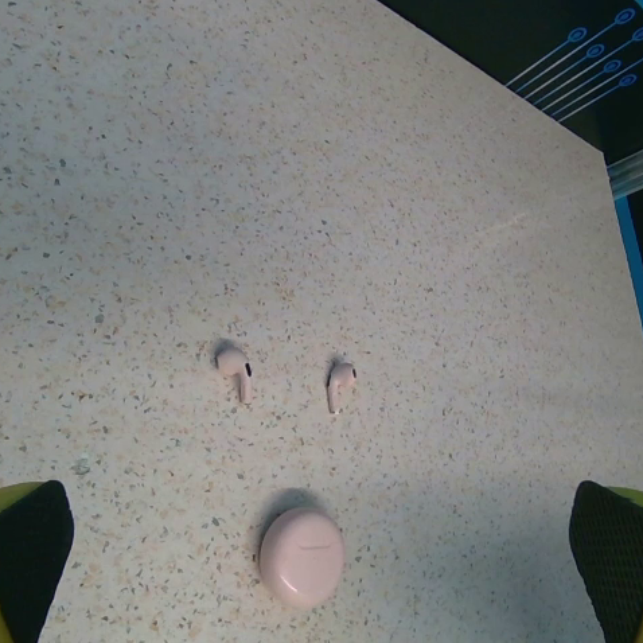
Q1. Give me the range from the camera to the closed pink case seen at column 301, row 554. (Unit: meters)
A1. 0.268m

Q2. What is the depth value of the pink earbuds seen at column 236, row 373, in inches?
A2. 11.3in

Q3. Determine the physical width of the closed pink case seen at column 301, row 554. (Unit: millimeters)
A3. 48mm

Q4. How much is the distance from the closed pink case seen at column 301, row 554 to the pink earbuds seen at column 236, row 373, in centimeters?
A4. 10.0cm

